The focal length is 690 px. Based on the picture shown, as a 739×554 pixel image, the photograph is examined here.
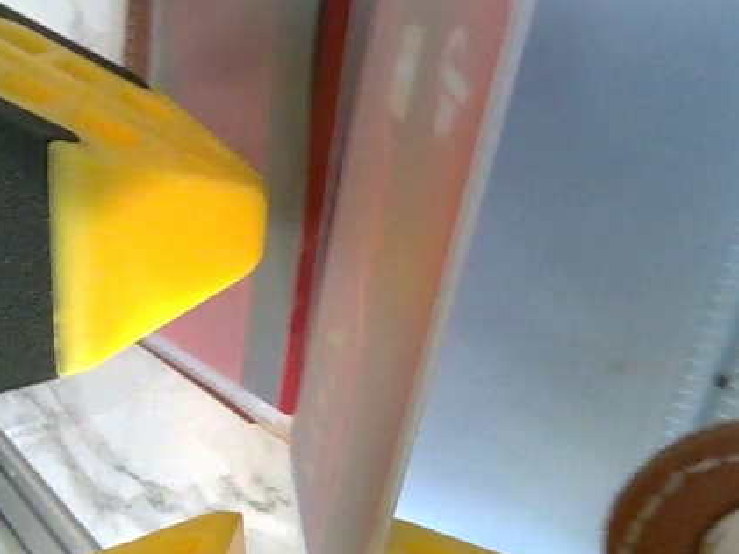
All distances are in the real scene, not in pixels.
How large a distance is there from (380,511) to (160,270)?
47 mm

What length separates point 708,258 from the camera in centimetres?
9.4

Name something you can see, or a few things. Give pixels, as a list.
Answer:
- red card (434, 190)

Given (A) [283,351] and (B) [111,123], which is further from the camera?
(A) [283,351]

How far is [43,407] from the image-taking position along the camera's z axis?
0.255m

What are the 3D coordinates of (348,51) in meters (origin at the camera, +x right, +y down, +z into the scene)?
(-0.004, -0.040, 0.123)

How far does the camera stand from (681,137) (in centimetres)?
9.3

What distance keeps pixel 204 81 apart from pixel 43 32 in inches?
1.47

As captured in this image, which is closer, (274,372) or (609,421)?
(609,421)

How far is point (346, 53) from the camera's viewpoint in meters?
0.123

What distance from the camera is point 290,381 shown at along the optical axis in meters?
0.145

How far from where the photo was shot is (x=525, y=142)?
10.8 cm

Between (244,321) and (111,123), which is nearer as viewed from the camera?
(111,123)

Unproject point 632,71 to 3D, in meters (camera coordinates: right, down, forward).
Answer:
(0.035, -0.028, 0.096)

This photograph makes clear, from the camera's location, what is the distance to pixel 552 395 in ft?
0.367

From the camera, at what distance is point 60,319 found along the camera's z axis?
93 millimetres

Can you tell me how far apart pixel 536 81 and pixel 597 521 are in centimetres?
6.8

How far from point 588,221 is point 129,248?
0.066 m
